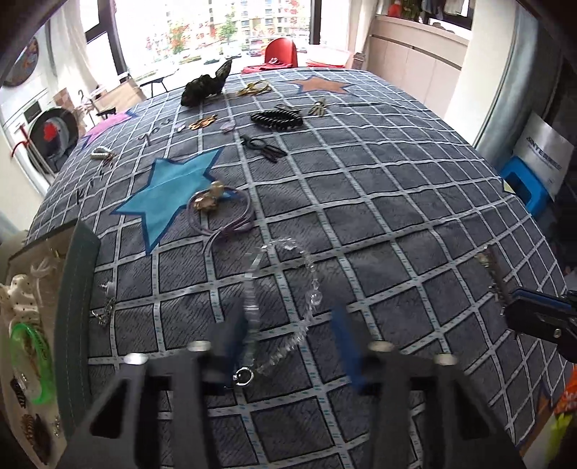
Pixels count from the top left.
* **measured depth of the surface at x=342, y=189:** 7 in
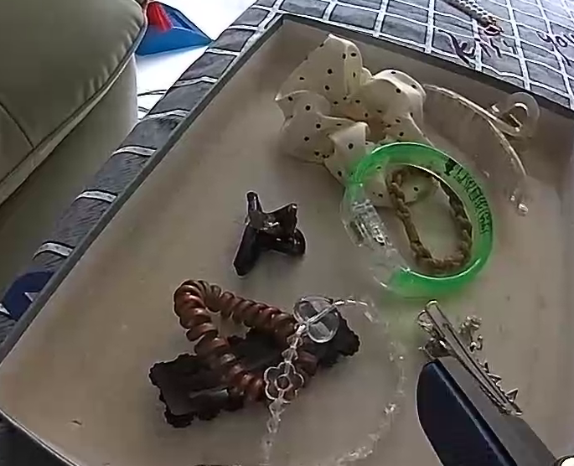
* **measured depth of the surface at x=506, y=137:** 11 in
